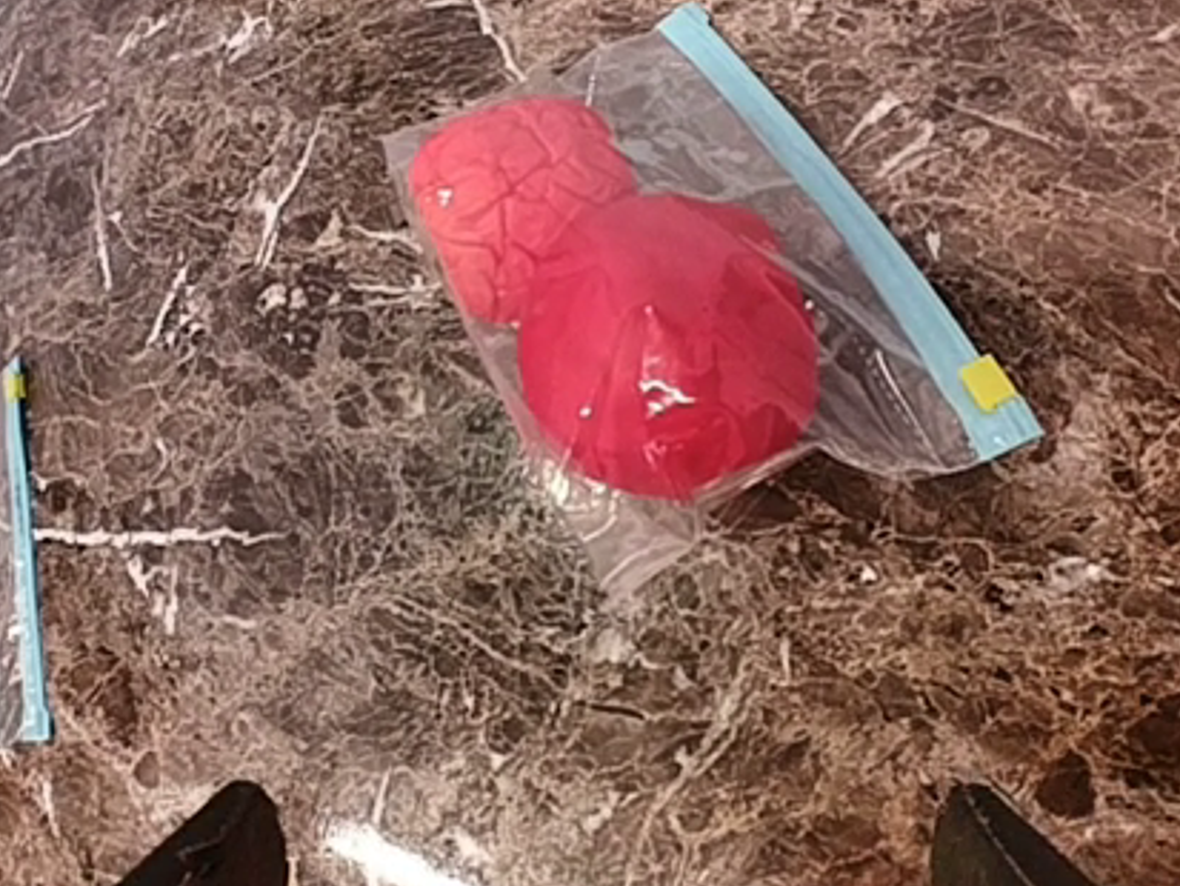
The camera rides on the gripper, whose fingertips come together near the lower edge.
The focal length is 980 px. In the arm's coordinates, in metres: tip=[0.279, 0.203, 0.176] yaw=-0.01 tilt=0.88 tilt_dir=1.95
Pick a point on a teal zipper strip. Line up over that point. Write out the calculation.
Teal zipper strip: pixel (1004, 430)
Spot straight below the gripper: (875, 746)
Offset right in the image: about 0.041 m
Offset up in the image: about 0.074 m
Image right, in the arm's axes = (cos(yaw), sin(yaw)) = (cos(-0.01), sin(-0.01)) = (1.000, -0.010)
Image up, in the arm's axes = (-sin(yaw), cos(yaw)) = (0.010, 1.000)
Move = offset right * image right + offset up * image up = 0.041 * (1.000, -0.010) + 0.074 * (0.010, 1.000) = (0.042, 0.074) m
Goal = tip + move = (0.279, 0.203) + (0.042, 0.074) = (0.321, 0.277) m
Length of the move = sqrt(0.042^2 + 0.074^2) = 0.085 m
Lined up to begin with (within 0.02 m)? 0.085 >= 0.02, so no
